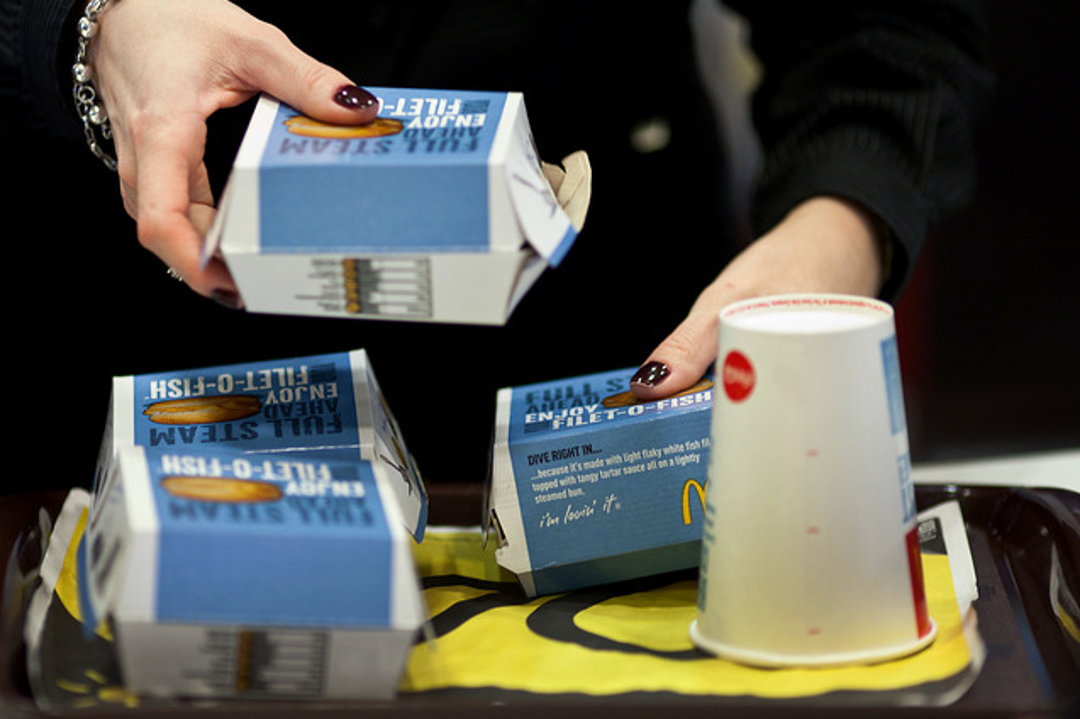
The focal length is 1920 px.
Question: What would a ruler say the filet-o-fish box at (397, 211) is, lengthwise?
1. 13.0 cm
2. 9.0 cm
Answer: 1.

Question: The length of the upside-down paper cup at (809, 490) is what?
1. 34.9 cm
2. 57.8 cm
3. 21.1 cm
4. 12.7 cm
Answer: 4.

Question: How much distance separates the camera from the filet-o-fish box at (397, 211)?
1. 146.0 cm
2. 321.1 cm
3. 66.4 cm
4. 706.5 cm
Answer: 3.

